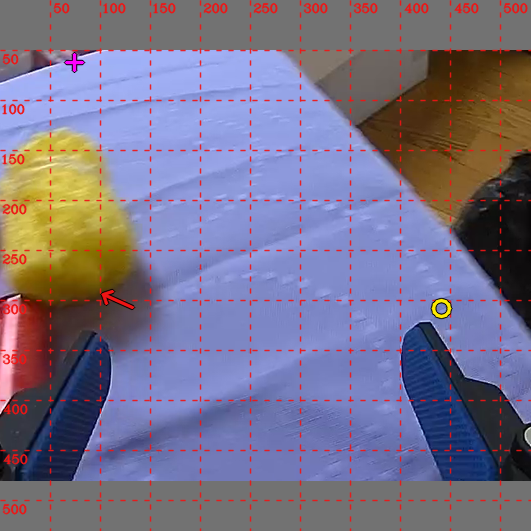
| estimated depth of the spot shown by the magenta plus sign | 34.3 cm |
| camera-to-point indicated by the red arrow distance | 19.0 cm |
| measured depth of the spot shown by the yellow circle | 17.3 cm |
